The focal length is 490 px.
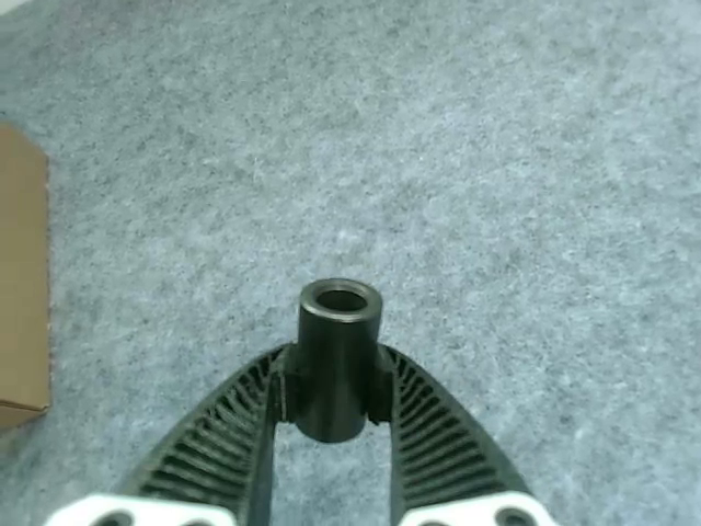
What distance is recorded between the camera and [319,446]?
0.546ft

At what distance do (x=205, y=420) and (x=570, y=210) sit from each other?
14.6 cm

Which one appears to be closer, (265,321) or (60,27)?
(265,321)

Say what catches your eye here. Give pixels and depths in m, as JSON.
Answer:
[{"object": "black sleeve", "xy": [337, 351], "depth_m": 0.108}]

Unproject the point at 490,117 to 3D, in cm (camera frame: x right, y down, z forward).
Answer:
(5.4, -6.2, 20.9)

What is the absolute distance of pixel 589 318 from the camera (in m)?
0.16

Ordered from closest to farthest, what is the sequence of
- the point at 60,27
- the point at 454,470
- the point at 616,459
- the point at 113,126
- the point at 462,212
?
the point at 454,470
the point at 616,459
the point at 462,212
the point at 113,126
the point at 60,27

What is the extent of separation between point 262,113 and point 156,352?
124 millimetres

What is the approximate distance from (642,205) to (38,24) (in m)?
0.39

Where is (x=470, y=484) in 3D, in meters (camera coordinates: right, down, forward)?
(0.018, 0.036, 0.082)

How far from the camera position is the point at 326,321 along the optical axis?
0.11m

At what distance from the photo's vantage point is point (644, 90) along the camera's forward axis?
0.20 metres

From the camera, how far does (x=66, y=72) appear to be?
1.003ft

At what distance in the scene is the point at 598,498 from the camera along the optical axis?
14.1cm

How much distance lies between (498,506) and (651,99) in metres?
0.18

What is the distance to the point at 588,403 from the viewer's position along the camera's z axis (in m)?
0.15

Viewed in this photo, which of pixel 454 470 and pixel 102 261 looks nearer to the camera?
pixel 454 470

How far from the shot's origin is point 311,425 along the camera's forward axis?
0.12 metres
